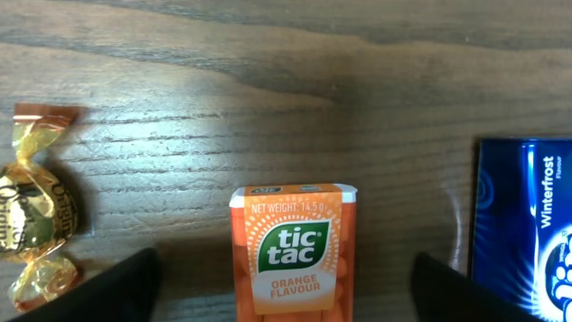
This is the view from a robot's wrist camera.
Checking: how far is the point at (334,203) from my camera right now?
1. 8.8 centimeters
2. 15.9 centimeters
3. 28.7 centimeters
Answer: 1
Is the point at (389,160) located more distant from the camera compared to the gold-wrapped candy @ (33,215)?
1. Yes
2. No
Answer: 1
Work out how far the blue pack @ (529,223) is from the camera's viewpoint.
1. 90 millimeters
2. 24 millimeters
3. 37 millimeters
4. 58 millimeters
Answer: 1
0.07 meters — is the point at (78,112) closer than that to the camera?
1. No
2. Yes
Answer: 1
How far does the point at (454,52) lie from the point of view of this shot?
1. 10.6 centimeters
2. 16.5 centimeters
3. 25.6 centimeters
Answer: 1
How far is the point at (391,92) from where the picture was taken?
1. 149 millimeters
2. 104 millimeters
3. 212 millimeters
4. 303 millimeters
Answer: 2
